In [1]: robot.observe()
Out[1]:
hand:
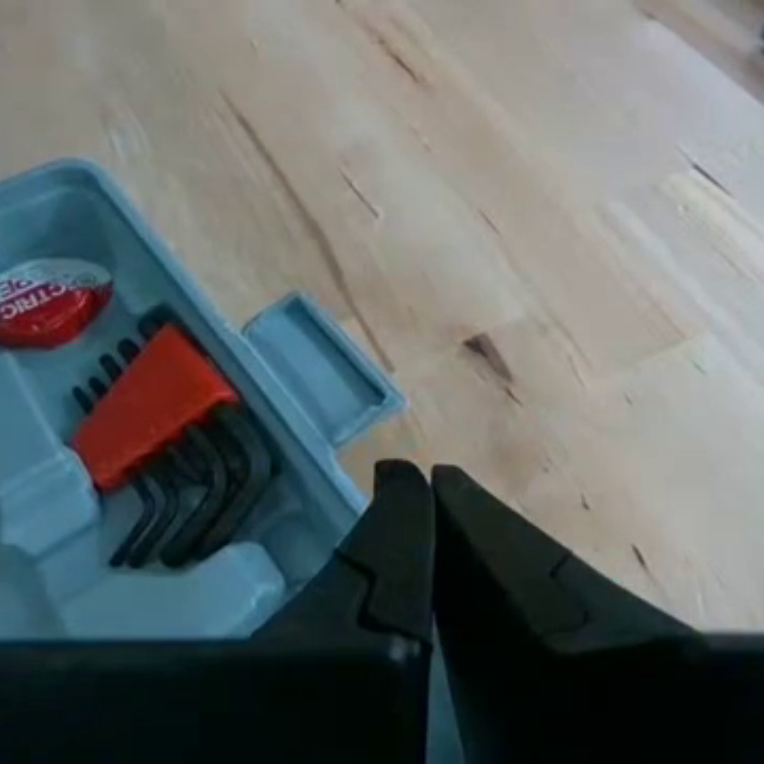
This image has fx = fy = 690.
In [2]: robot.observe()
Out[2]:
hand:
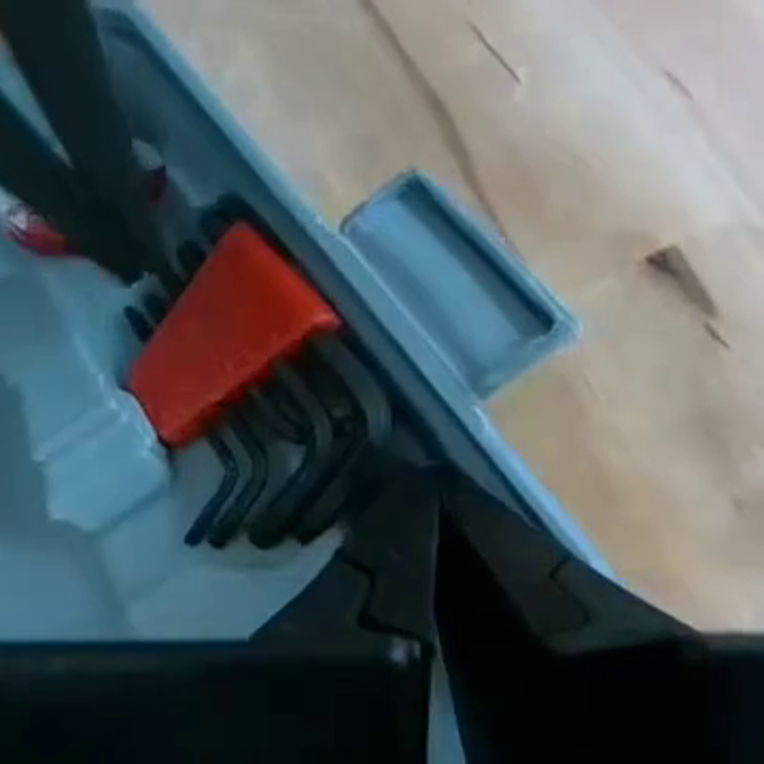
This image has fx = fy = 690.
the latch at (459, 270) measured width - 1.8cm
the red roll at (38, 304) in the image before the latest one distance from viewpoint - 17.8cm
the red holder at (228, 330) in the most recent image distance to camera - 11.7cm
